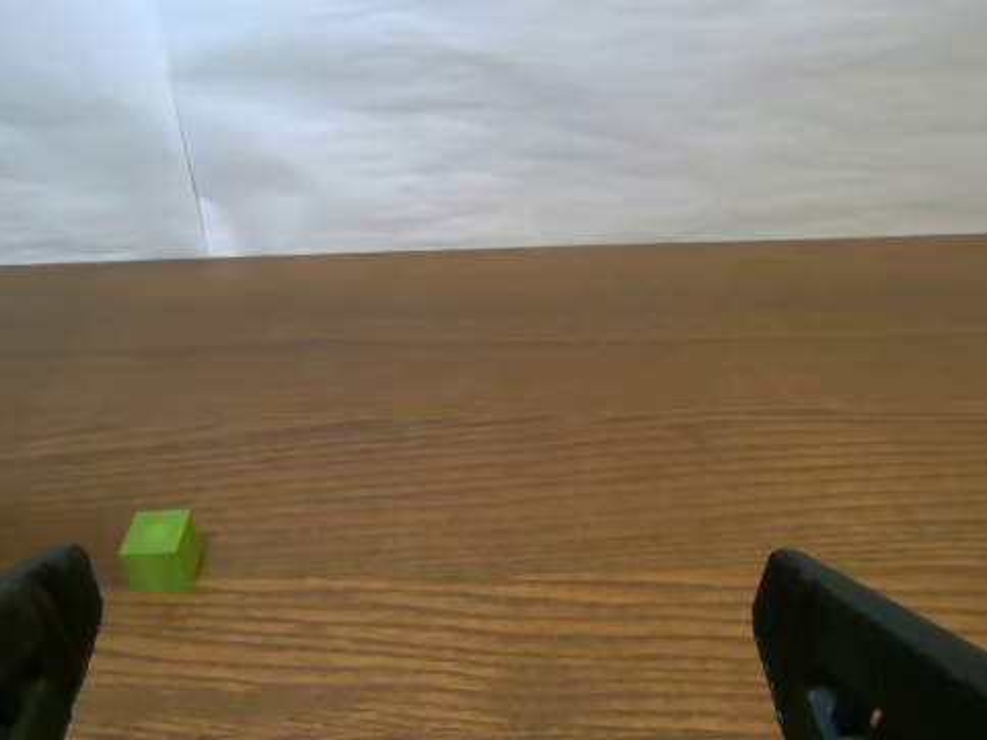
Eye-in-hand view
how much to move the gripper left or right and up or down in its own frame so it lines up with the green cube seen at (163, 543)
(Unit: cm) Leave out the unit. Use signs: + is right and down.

-12.3, 14.0

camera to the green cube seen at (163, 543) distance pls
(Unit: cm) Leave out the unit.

30.9

